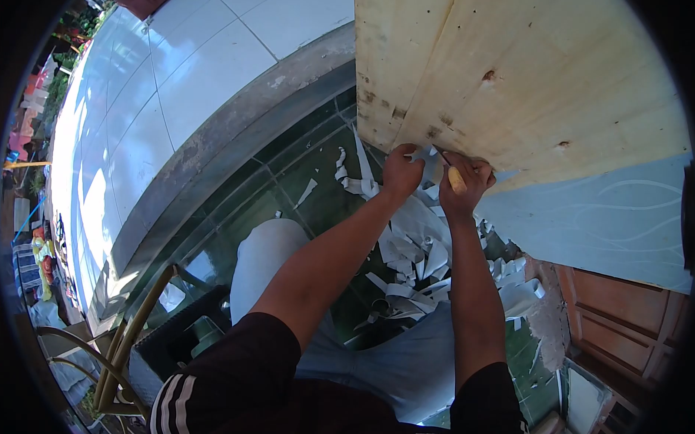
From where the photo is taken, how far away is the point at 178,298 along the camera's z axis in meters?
0.754

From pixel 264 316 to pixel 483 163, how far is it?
43.7 centimetres

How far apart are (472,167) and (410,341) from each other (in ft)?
1.232

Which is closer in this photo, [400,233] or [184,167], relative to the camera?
[184,167]

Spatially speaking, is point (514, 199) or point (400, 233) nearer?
point (514, 199)

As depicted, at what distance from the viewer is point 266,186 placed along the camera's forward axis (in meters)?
0.756

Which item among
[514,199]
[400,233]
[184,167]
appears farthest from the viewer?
[400,233]

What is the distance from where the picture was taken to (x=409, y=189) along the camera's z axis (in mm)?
422

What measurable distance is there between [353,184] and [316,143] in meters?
0.192

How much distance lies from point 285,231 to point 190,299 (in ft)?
2.419

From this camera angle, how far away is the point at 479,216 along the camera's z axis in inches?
26.30

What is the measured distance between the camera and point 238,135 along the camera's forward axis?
0.517 meters

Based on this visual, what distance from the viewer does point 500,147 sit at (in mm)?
299

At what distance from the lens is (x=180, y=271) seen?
0.767 meters

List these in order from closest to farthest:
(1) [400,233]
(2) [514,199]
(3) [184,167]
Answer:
(2) [514,199]
(3) [184,167]
(1) [400,233]

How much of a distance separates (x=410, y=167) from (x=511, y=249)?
0.621 metres

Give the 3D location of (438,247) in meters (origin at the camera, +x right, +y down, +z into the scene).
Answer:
(0.287, 0.096, 0.679)

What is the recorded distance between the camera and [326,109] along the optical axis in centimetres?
66.2

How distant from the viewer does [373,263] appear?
71.8 centimetres

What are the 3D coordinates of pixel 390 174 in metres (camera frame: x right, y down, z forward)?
(0.082, -0.081, 0.422)

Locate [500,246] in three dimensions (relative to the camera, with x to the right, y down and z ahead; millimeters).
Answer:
(572, 110, 709)

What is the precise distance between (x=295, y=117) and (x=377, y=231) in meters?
0.443
